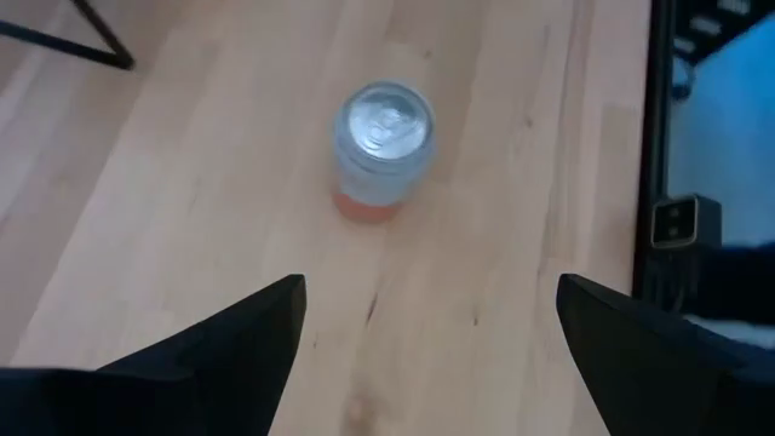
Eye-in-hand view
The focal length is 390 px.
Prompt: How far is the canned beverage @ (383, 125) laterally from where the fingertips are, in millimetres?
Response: left 15 mm

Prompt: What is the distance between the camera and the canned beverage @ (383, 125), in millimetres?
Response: 229 mm

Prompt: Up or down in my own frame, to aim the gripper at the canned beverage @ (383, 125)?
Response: up

